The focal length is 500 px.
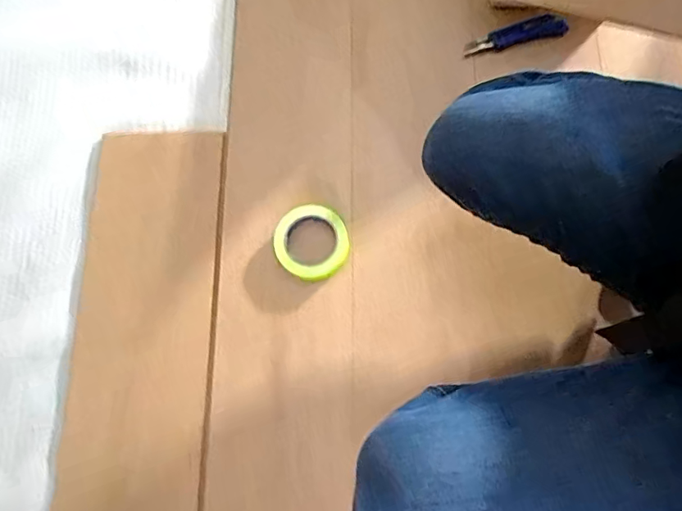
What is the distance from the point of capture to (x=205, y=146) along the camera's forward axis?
83.2 centimetres

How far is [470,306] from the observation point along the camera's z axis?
74.1 centimetres

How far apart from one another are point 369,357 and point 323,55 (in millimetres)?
537

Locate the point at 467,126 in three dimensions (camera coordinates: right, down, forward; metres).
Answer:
(0.129, -0.132, 0.505)

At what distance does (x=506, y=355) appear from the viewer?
2.344 feet

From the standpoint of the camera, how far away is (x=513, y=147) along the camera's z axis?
0.481 meters

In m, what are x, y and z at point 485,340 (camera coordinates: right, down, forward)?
(0.212, 0.124, 0.724)

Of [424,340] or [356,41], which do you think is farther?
[356,41]

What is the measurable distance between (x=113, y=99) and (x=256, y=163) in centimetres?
28.4

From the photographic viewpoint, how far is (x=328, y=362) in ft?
2.385

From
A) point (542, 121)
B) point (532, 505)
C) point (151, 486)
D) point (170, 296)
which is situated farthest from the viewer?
point (170, 296)

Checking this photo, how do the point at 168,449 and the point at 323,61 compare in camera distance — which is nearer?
the point at 168,449

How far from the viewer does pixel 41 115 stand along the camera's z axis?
840 millimetres

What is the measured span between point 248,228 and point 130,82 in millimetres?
361

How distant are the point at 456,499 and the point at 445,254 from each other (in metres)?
0.493

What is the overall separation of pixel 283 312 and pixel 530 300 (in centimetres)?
36.9

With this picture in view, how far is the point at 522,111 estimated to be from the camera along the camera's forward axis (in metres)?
0.487

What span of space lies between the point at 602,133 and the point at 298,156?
1.719ft

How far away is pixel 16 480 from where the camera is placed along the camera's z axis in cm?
79.8

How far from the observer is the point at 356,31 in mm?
903

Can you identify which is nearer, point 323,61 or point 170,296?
point 170,296

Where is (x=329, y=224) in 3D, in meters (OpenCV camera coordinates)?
(-0.018, -0.049, 0.794)

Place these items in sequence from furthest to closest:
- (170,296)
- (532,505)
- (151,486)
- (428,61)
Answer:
(428,61) > (170,296) > (151,486) > (532,505)
